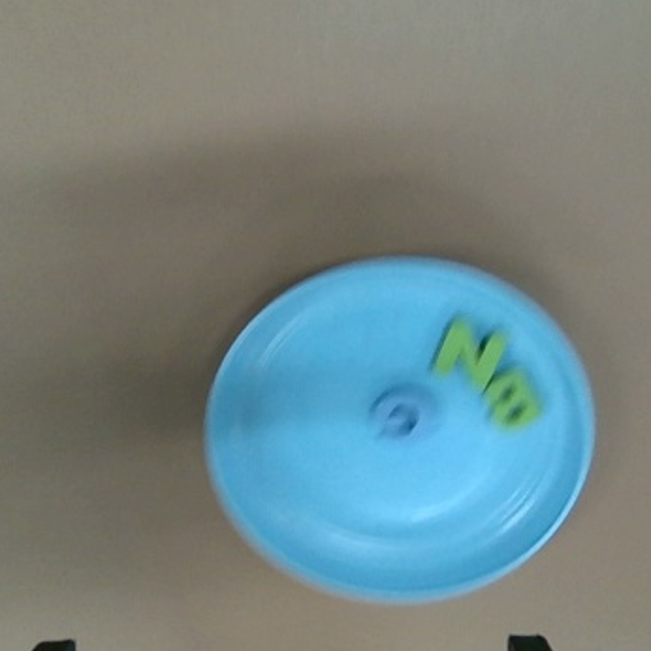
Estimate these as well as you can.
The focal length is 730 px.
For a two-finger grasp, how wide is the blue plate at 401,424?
Side to side, the width of the blue plate at 401,424 is about 0.196 m.
